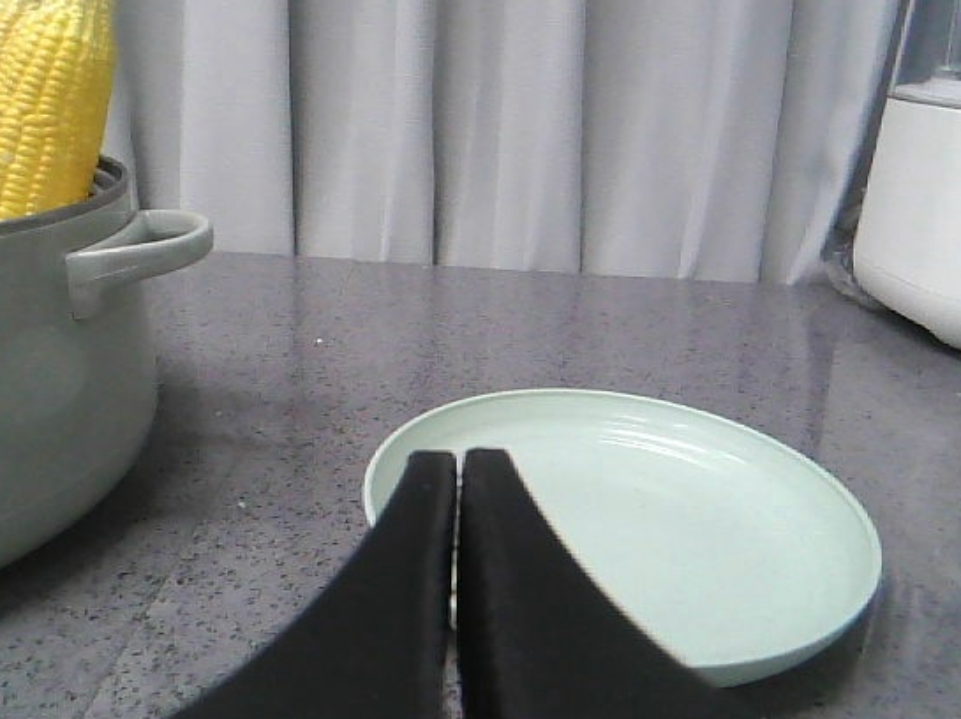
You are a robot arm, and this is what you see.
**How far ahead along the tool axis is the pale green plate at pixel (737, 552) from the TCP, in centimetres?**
18.9

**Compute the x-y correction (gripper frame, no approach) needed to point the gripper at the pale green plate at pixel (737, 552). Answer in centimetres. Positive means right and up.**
(10.8, -15.0)

